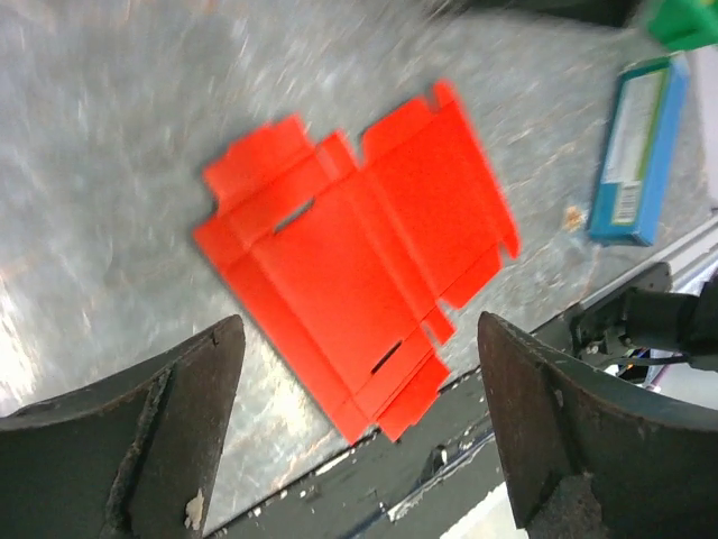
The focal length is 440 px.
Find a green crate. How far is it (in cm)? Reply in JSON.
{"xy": [684, 25], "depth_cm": 46.6}
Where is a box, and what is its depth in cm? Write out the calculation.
Position in the image: (634, 168)
Opposite edges: (619, 243), (658, 58)
Size in the image = √((658 - 619)² + (243 - 58)²) = 189 px
True size ≈ 19.8 cm
Depth = focal length · true size / size in the image = 440 · 19.8 / 189 = 46.1 cm
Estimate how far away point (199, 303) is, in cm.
25.3
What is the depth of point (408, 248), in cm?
33.1
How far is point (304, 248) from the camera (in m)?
0.284
